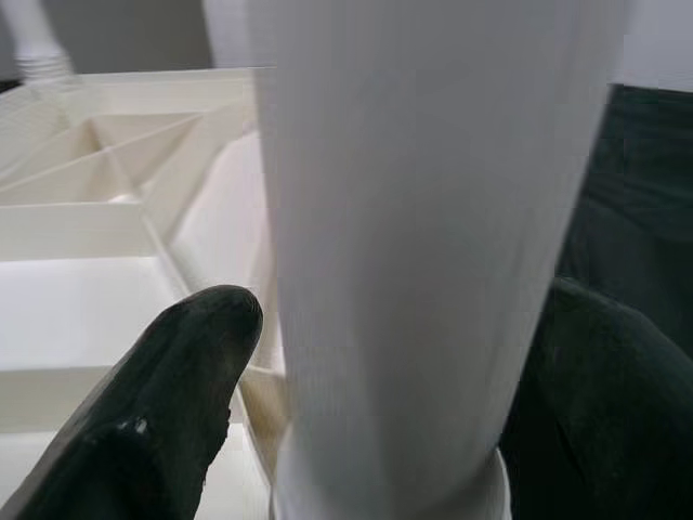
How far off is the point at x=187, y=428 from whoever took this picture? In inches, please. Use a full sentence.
The point at x=187, y=428 lies at roughly 2.6in from the camera.
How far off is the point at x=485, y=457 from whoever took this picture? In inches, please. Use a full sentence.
The point at x=485, y=457 lies at roughly 2.9in from the camera.
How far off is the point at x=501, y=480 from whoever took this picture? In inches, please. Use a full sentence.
The point at x=501, y=480 lies at roughly 3.1in from the camera.
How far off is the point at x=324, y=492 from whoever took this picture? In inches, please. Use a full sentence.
The point at x=324, y=492 lies at roughly 2.9in from the camera.
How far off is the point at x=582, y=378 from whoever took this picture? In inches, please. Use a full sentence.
The point at x=582, y=378 lies at roughly 2.7in from the camera.
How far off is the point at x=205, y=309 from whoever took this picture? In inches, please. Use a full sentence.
The point at x=205, y=309 lies at roughly 3.1in from the camera.
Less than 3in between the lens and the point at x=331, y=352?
yes
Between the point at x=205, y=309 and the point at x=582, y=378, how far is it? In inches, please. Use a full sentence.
The distance of the point at x=582, y=378 from the point at x=205, y=309 is about 2.5in.
